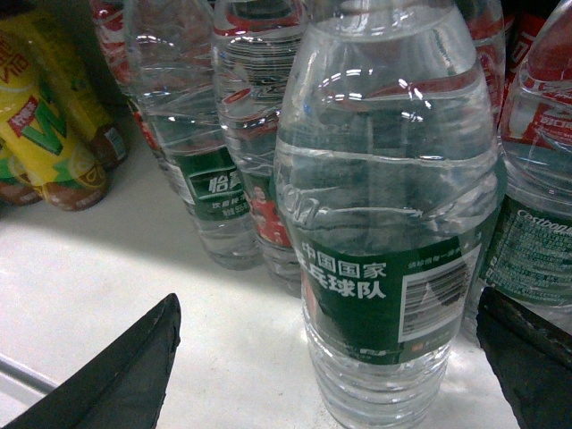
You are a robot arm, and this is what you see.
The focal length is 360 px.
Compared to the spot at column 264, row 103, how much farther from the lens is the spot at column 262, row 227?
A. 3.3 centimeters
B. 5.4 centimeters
B
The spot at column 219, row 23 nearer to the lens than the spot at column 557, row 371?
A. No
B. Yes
A
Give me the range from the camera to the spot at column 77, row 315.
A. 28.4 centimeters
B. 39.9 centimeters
A
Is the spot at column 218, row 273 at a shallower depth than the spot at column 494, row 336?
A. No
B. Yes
A
